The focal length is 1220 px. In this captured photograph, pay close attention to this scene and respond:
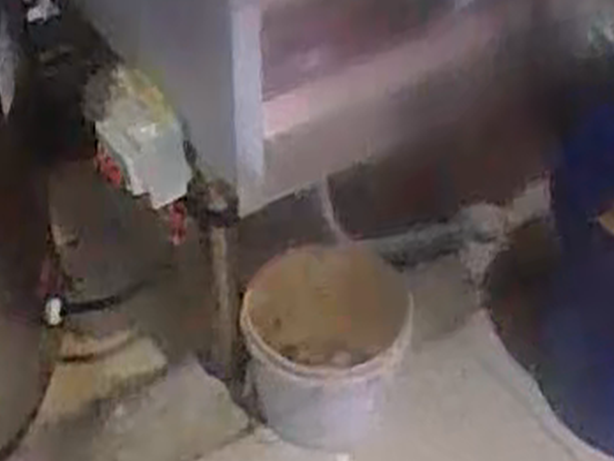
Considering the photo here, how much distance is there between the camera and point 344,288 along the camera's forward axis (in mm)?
1600

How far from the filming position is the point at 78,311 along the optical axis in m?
1.61

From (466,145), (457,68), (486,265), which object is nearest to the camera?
(457,68)

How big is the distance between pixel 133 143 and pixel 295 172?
0.17m

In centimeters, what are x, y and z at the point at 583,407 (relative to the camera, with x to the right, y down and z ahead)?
(34.3, 21.9, 152.1)

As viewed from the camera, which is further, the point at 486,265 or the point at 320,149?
the point at 486,265

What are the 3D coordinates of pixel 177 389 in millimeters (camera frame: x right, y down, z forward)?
(-169, 206, 1589)

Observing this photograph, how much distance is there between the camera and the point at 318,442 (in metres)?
1.53

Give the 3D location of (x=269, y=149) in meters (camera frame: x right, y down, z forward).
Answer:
(-0.037, -0.080, 1.205)

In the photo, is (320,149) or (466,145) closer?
(320,149)

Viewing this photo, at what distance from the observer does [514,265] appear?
1.54 metres

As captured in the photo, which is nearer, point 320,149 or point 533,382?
point 320,149

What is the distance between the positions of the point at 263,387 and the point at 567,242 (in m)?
0.42

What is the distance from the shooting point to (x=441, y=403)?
1.53 meters

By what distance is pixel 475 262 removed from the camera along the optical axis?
5.332 feet

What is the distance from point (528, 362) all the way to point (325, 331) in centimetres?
28.7

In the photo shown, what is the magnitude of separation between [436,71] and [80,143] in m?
0.39

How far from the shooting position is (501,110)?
1.43m

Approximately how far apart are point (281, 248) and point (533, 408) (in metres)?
0.38

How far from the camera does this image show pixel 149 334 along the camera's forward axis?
1756 mm

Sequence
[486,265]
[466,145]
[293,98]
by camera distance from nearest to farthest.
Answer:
[293,98]
[466,145]
[486,265]

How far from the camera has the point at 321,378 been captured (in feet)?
4.70

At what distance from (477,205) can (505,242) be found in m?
0.07
